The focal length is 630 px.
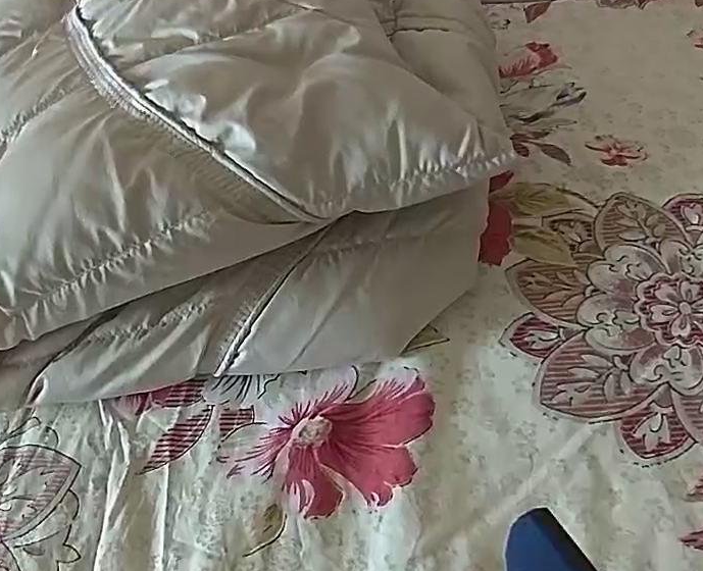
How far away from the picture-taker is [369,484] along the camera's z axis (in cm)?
22.3

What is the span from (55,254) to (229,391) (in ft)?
0.318

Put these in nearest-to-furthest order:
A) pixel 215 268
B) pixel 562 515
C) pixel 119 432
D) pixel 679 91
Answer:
pixel 562 515 → pixel 215 268 → pixel 119 432 → pixel 679 91

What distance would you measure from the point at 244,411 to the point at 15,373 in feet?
0.347

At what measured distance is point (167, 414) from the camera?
263mm

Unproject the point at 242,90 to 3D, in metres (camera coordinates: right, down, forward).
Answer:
(-0.037, -0.071, 0.217)

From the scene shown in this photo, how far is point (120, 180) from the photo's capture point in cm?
20.8

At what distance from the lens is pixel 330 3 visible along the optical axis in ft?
0.814

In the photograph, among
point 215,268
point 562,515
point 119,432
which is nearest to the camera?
point 562,515

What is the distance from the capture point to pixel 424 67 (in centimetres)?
24.5

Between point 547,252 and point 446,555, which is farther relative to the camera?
point 547,252

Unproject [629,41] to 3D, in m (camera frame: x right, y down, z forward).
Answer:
(0.181, -0.156, 0.353)

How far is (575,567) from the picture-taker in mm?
92

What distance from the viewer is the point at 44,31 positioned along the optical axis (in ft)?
0.952

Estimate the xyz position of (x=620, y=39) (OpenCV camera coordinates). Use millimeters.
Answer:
(176, -158, 355)

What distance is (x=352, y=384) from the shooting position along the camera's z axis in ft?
0.819

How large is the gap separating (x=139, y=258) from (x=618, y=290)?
0.191 m

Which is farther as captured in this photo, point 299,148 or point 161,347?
point 161,347

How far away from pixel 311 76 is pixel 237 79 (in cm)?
2.7

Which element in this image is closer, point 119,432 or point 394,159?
point 394,159

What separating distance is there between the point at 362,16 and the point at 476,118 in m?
0.068

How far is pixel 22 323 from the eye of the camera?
220 millimetres

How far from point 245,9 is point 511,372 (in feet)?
0.601
